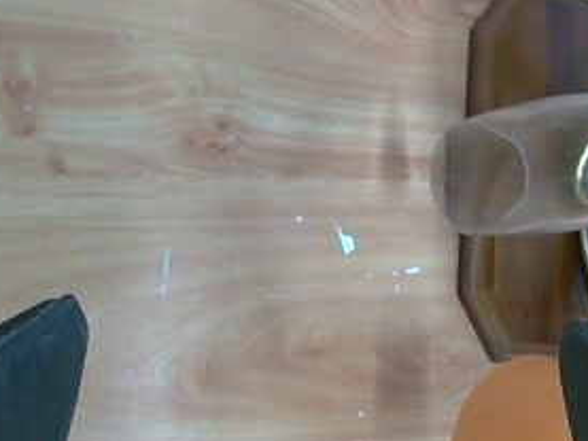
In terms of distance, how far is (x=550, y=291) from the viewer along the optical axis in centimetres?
45.9

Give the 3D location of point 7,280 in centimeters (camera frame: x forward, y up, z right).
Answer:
(34.8, -2.5, -11.9)

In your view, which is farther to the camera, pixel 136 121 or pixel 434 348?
pixel 434 348

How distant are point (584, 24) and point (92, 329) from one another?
32.8cm

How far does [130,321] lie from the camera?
36.8 centimetres

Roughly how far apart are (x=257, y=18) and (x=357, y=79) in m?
0.06

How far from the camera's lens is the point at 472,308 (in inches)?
17.41

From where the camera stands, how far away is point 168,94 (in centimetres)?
38.3

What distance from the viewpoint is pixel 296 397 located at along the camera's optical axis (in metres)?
0.40

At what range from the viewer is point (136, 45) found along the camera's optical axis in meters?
0.38

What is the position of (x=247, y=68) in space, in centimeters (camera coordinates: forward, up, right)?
(40.0, 7.3, -2.2)

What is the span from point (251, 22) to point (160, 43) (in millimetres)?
48

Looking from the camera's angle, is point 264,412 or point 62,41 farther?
point 264,412

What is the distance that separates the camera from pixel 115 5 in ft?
1.23

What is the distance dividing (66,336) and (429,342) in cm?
31.6

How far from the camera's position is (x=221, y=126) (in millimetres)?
393

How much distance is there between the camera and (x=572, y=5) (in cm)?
48.0

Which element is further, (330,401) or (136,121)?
(330,401)

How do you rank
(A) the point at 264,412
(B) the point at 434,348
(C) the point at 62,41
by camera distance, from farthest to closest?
(B) the point at 434,348, (A) the point at 264,412, (C) the point at 62,41

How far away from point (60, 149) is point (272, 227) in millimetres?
105

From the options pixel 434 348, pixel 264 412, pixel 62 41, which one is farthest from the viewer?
pixel 434 348

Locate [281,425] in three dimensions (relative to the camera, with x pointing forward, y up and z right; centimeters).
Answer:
(39.6, -9.8, -0.6)

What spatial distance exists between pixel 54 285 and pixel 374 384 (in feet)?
0.55
